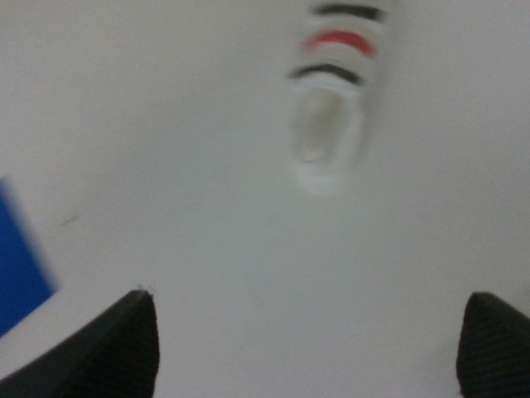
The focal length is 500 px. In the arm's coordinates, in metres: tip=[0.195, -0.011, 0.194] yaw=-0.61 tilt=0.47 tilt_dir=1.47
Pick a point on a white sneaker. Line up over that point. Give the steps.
White sneaker: at (328, 105)
Spot straight below the gripper: (363, 273)
Offset right in the image ≈ -0.015 m
Offset up in the image ≈ 0.093 m
Image right, in the arm's axes = (cos(yaw), sin(yaw)) = (cos(-0.61), sin(-0.61)) = (0.820, -0.573)
Image up, in the arm's axes = (-sin(yaw), cos(yaw)) = (0.573, 0.820)
Move = offset right × image right + offset up × image up = -0.015 × (0.820, -0.573) + 0.093 × (0.573, 0.820) = (0.041, 0.085) m
New position = tip + move = (0.195, -0.011) + (0.041, 0.085) = (0.236, 0.074) m
Length of the move = √(0.041² + 0.085²) = 0.094 m
Lined up already (within 0.02 m)? 0.094 ≥ 0.02, so no
